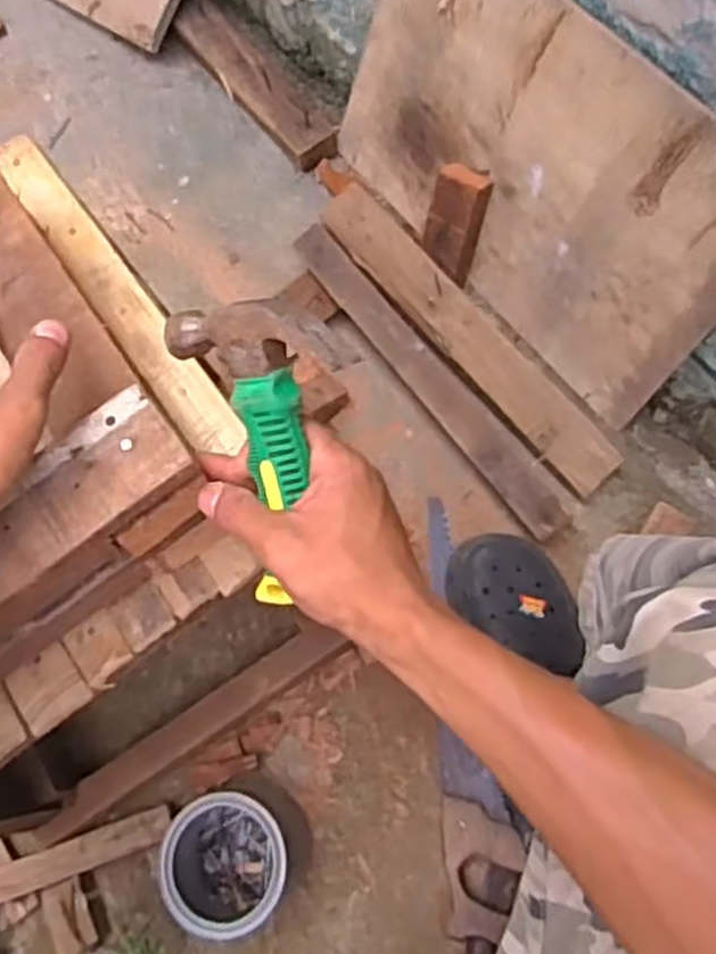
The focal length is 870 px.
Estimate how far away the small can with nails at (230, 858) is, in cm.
78.1
